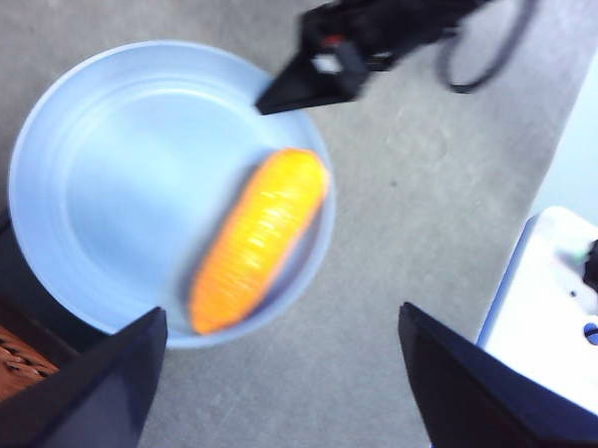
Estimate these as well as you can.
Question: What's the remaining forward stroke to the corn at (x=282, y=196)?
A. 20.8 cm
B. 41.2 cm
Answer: A

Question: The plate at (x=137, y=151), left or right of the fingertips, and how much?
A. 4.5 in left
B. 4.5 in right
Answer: A

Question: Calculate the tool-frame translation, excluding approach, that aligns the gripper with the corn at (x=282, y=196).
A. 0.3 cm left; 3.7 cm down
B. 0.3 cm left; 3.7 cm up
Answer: A

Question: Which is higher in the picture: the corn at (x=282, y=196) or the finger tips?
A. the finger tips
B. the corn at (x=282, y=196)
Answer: B

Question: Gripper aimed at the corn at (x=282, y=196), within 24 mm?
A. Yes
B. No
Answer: B

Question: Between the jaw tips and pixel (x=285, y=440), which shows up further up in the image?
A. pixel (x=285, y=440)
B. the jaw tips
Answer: B

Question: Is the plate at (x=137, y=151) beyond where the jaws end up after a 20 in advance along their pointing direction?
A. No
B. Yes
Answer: A

